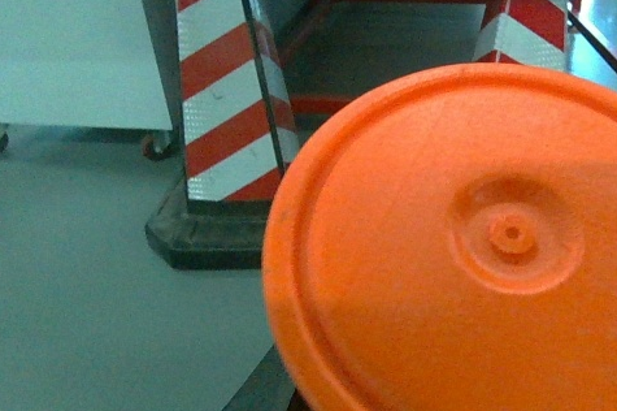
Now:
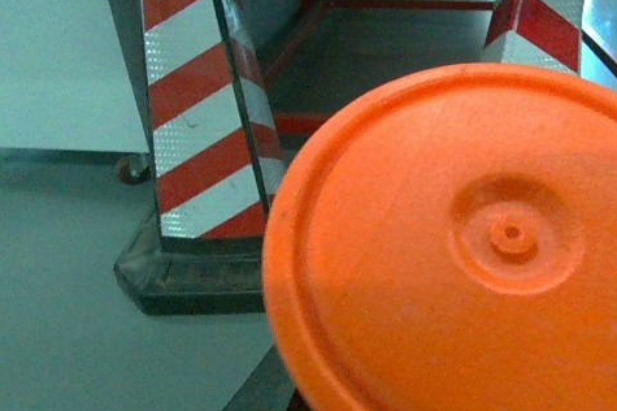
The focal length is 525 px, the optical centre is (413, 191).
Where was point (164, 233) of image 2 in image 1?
[190, 196]
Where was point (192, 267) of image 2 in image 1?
[216, 227]
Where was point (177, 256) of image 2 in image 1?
[202, 217]
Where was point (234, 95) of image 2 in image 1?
[255, 70]
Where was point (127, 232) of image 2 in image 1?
[154, 200]
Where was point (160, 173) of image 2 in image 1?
[188, 141]
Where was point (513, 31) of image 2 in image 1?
[505, 14]
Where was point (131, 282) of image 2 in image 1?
[161, 240]
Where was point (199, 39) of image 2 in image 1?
[225, 19]
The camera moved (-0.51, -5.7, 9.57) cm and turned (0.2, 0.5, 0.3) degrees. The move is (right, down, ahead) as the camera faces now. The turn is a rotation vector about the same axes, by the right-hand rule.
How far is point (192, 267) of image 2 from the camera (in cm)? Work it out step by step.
Match in image 1: (216, 227)
Lens distortion: small
Corrected for the turn = (216, 227) rotated by (-0.2, -0.5, -0.3) degrees = (211, 230)
Shift in y = 230 − 267 = -37 px
Pixels from centre = 230 − 191 = 39 px
Depth = (focal length × move down − pixels from centre × move ahead) / shift = (525 × (-5.7) − 39 × 9.57) / (-37) = (-2992.5 − 373.23) / (-37) = -3365.73 / (-37) = 91.0 cm
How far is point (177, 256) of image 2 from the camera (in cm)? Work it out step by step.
Match in image 1: (202, 217)
Lens distortion: small
Corrected for the turn = (202, 217) rotated by (-0.2, -0.5, -0.3) degrees = (197, 220)
Shift in y = 220 − 256 = -36 px
Pixels from centre = 220 − 191 = 29 px
Depth = (focal length × move down − pixels from centre × move ahead) / shift = (525 × (-5.7) − 29 × 9.57) / (-36) = (-2992.5 − 277.53) / (-36) = -3270.03 / (-36) = 90.8 cm
